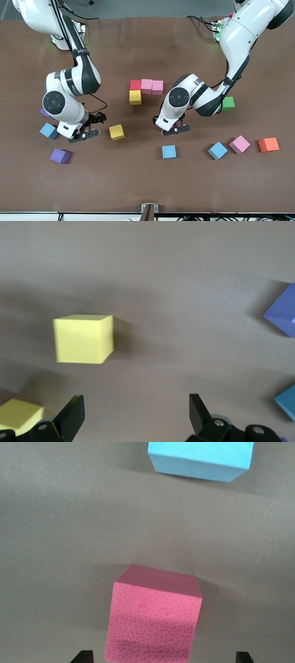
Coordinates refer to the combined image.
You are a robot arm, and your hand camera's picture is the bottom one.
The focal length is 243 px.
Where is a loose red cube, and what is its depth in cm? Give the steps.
Location: (153, 621)
Edge pixels: (110, 611), (196, 626)
Size in pixels = sqrt((196 - 110)^2 + (626 - 611)^2) = 87 px
Actual size ≈ 5.8 cm
Depth = focal length * actual size / size in pixels = 243 * 5.8 / 87 = 16.2 cm
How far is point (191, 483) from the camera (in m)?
0.20
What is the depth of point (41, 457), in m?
0.19
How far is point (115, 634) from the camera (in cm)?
16.4
